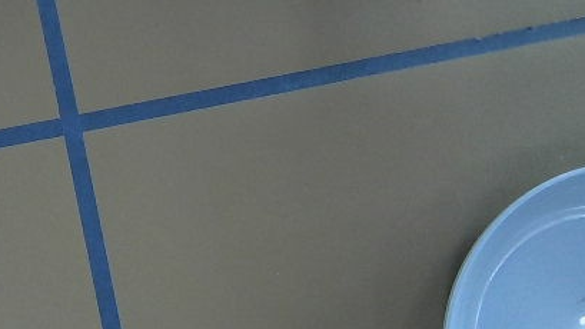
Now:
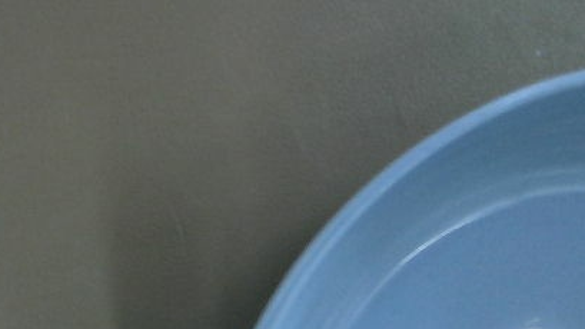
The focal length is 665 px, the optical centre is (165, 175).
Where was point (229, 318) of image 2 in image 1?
[435, 280]
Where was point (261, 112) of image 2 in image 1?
[444, 191]
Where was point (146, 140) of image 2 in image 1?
[397, 204]
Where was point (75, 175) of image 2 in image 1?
[369, 220]
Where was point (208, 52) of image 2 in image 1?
[421, 166]
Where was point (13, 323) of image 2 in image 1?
[345, 283]
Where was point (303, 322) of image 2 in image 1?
[469, 280]
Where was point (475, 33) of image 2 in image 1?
[536, 152]
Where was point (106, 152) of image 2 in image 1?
[381, 210]
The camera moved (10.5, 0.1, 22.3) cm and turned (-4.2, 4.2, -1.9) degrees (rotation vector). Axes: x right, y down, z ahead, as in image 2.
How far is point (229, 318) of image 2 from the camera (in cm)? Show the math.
Match in image 1: (435, 280)
Lens distortion: small
With the camera's turn undone = (435, 280) rotated by (4.2, -4.2, 1.9) degrees = (375, 236)
Disparity in x = 375 - 229 = 146 px
Pixels from centre = 375 - 165 = 210 px
Depth = (focal length * move right - pixels from centre * move ahead) / disparity = (665 * 10.5 - 210 * 22.3) / 146 = (6982.5 - 4683) / 146 = 2299.5 / 146 = 15.8 cm
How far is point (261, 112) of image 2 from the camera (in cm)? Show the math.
Match in image 1: (444, 191)
Lens distortion: small
With the camera's turn undone = (444, 191) rotated by (4.2, -4.2, 1.9) degrees = (389, 151)
Disparity in x = 389 - 261 = 128 px
Pixels from centre = 389 - 165 = 224 px
Depth = (focal length * move right - pixels from centre * move ahead) / disparity = (665 * 10.5 - 224 * 22.3) / 128 = (6982.5 - 4995.2) / 128 = 1987.3 / 128 = 15.5 cm
